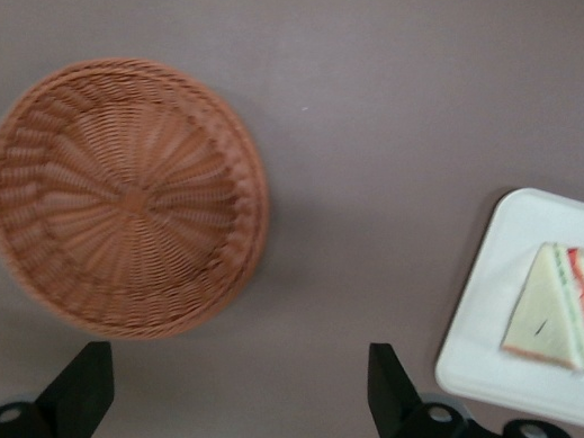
Q1. Give the depth of the spot at (288, 5) relative to the camera. Give it in cm. Round it. Return JSON.
A1. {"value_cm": 46}

Q2. Tell me the distance between the spot at (288, 5) and the spot at (74, 163). Give it in cm. Round it. Return JSON.
A2. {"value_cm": 29}

Q3. Which of the two, the spot at (10, 88) or the spot at (15, 373), is further from the camera? Return JSON.
A3. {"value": "spot at (15, 373)"}

